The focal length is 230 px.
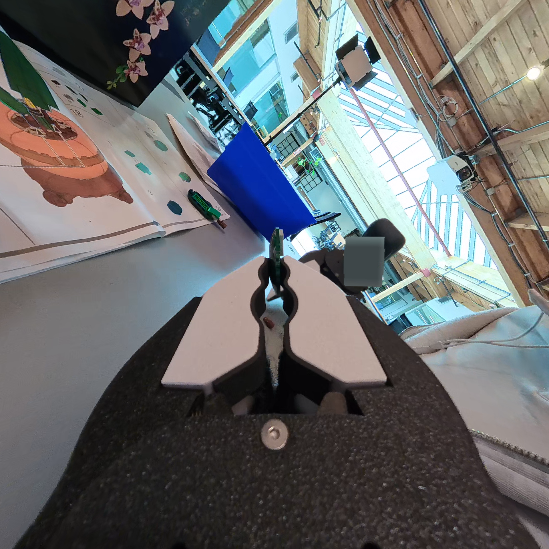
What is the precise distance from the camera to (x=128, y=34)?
0.23m

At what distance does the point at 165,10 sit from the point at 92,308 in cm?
30.4

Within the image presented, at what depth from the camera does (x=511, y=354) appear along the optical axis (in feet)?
0.81

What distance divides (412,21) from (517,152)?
2.19 meters

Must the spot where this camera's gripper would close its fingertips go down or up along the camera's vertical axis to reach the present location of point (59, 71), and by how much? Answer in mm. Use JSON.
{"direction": "up", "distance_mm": 169}

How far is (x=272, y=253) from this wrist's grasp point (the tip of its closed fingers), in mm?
14

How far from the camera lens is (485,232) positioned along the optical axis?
138.21 inches

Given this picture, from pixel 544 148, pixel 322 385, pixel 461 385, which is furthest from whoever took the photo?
pixel 544 148

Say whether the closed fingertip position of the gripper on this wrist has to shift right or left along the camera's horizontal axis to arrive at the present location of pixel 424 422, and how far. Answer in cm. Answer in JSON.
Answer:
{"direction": "right", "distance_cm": 3.6}

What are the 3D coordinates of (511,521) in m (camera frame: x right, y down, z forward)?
(0.042, 0.044, 0.041)

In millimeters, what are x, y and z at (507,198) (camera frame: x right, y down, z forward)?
(3391, -1100, 3350)

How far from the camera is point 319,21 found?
4184mm

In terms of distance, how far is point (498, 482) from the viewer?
16.6 cm

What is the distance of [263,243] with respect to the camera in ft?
1.55

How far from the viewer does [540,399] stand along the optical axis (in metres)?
0.20

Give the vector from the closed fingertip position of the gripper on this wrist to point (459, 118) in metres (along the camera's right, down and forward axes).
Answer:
(2.550, -2.143, 3.028)

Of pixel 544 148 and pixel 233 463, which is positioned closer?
pixel 233 463

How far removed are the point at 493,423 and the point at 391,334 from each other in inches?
8.74

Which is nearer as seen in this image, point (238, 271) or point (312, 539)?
point (312, 539)

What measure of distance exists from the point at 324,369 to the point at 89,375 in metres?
0.10

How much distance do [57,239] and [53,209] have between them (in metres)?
0.02

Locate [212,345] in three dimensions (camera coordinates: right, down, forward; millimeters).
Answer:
(-20, 23, 75)

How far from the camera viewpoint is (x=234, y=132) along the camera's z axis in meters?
4.21

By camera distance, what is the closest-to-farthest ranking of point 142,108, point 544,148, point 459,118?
point 142,108, point 544,148, point 459,118

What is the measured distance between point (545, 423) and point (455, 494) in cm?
24.7

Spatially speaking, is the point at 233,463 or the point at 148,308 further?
the point at 148,308

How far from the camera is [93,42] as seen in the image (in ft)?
0.71
